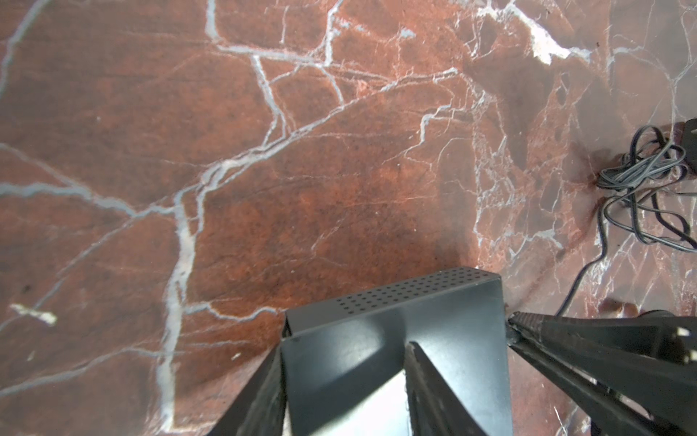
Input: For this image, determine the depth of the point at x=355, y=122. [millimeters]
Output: 117 mm.
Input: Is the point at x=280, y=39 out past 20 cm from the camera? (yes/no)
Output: no
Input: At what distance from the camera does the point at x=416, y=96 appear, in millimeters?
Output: Depth: 128 mm.
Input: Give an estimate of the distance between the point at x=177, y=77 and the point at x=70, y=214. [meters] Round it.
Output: Just about 0.06 m.
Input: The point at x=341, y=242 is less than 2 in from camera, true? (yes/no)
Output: no
